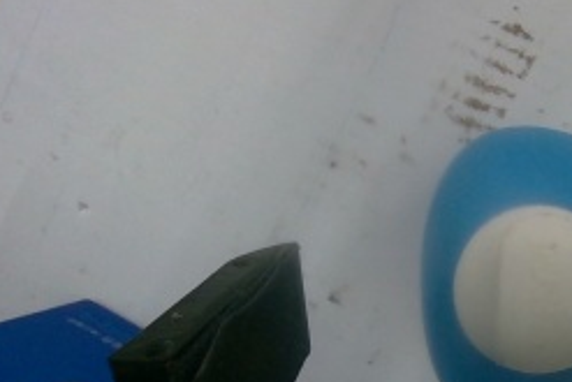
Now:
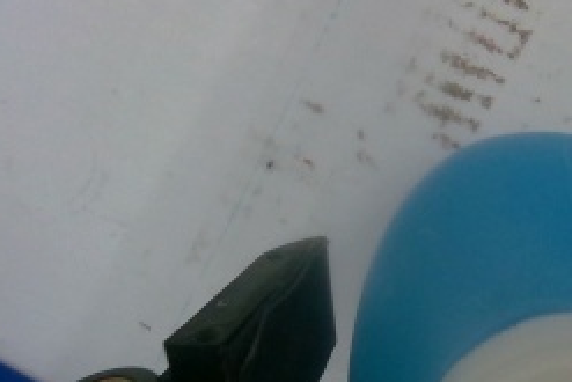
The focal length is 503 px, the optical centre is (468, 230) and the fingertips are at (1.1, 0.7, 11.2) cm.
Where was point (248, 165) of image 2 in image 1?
[316, 165]
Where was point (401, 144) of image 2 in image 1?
[435, 147]
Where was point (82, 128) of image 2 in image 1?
[191, 139]
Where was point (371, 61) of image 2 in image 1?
[411, 82]
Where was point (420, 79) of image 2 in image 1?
[449, 96]
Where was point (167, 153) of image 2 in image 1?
[255, 157]
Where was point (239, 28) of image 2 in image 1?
[310, 60]
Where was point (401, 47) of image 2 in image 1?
[434, 71]
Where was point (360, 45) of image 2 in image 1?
[402, 70]
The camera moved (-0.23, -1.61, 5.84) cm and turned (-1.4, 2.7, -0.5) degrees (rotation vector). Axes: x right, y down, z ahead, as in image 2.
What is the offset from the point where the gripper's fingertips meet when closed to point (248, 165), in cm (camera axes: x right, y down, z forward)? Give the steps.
Match in image 1: (316, 165)
Lens distortion: small
With the camera's turn undone = (316, 165) rotated by (1.4, -2.7, 0.5) degrees = (290, 150)
Disparity in x = 290 − 248 = 42 px
Pixels from centre = 290 − 468 = -178 px
Depth = (focal length × move right − pixels from centre × move ahead) / disparity = (503 × (-0.23) − (-178) × 5.84) / 42 = (-115.69 − (-1039.52)) / 42 = 923.83 / 42 = 22.0 cm
Right of the camera = (x − centre x) × depth / focal length = (248 − 468) × 22.0 / 503 = -9.6 cm
Down from the camera = (y − centre y) × depth / focal length = (165 − 230) × 22.0 / 503 = -2.8 cm
Offset = (right, down, depth) − fingertips = (-9.6, -2.8, 22.0) − (1.1, 0.7, 11.2) = (-10.7, -3.5, 10.8) cm
Between the fingers? no
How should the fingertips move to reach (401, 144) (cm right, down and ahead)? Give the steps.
Match in image 1: (435, 147)
Lens distortion: small, but the point shifts too little to triangulate reliably
Depth ≈ 21.8 cm
Right of the camera = (x − centre x) × depth / focal length = (401 − 468) × 21.8 / 503 = -2.9 cm
Down from the camera = (y − centre y) × depth / focal length = (144 − 230) × 21.8 / 503 = -3.7 cm
Offset = (right, down, depth) − fingertips = (-2.9, -3.7, 21.8) − (1.1, 0.7, 11.2) = (-4.0, -4.4, 10.6) cm
Between the fingers? no
